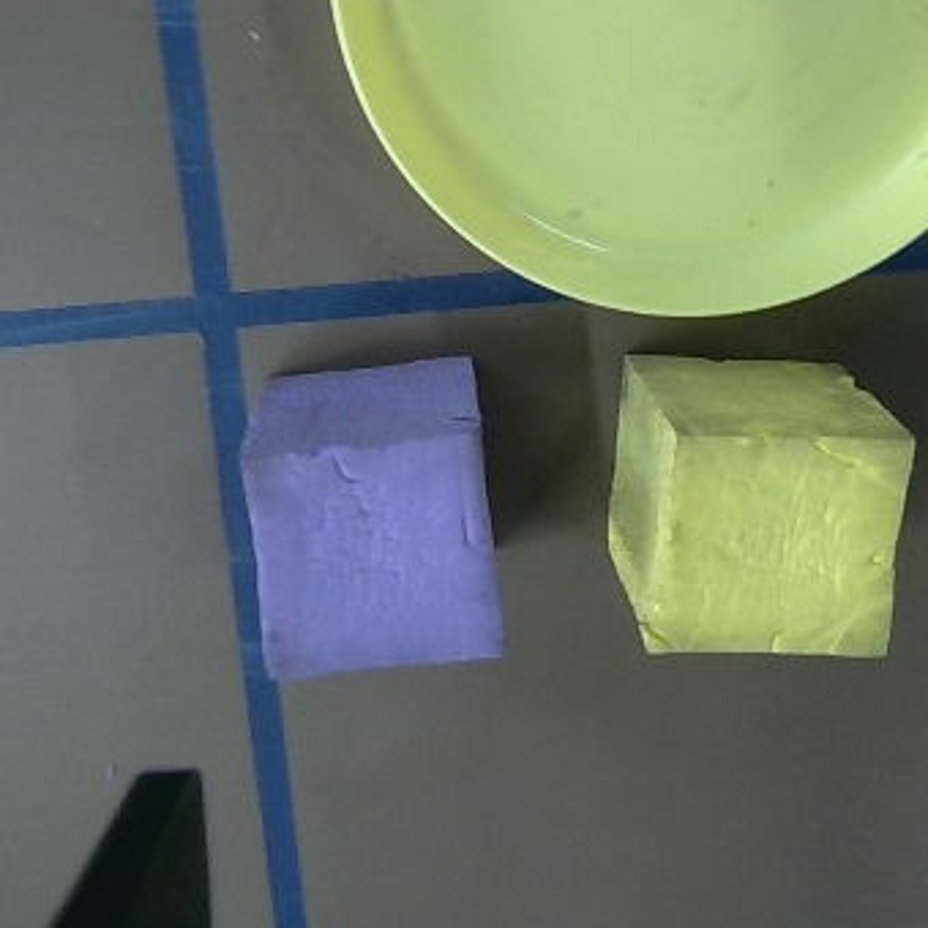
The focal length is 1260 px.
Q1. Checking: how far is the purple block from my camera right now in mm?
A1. About 293 millimeters.

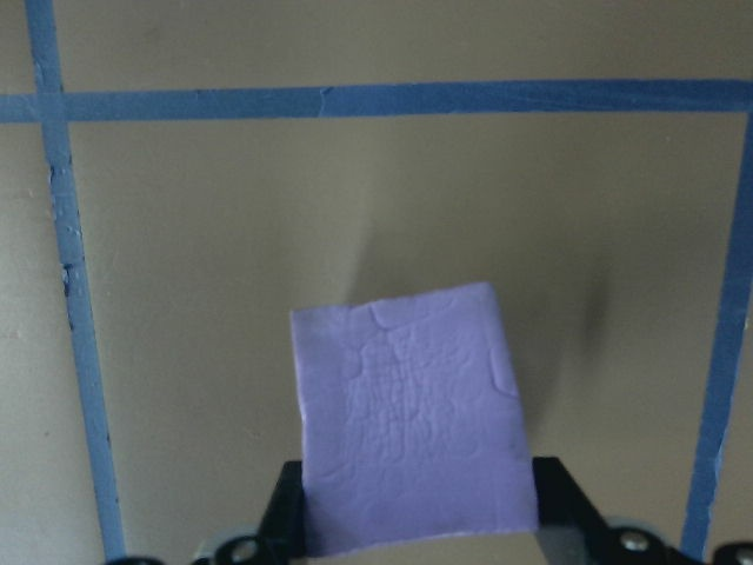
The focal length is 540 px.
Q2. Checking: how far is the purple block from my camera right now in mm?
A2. About 141 millimeters.

